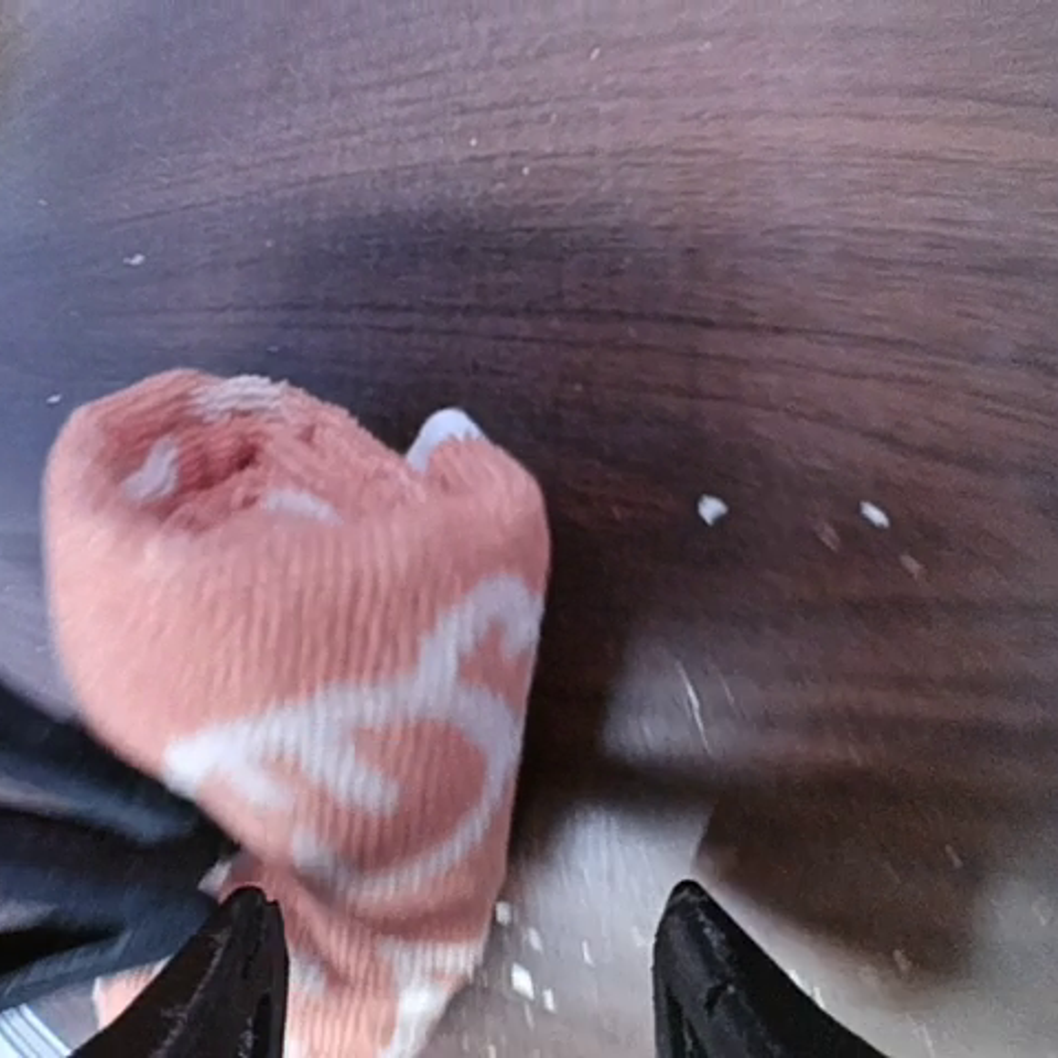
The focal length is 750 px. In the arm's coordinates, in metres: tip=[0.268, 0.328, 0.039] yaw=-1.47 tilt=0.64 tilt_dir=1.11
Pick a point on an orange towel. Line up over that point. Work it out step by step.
Orange towel: pixel (298, 607)
Where the gripper would land: (472, 919)
Gap right in the image ≈ -0.004 m
Gap up in the image ≈ 0.049 m
Image right, in the arm's axes = (cos(yaw), sin(yaw)) = (cos(-1.47), sin(-1.47)) = (0.101, -0.995)
Image up, in the arm's axes = (-sin(yaw), cos(yaw)) = (0.995, 0.101)
Move = gap right * image right + gap up * image up = -0.004 * (0.101, -0.995) + 0.049 * (0.995, 0.101) = (0.048, 0.009) m
Goal = tip + move = (0.268, 0.328) + (0.048, 0.009) = (0.316, 0.337) m
Length of the move = sqrt(0.048^2 + 0.009^2) = 0.049 m
Already lined up (within 0.02 m)? 0.049 >= 0.02, so no
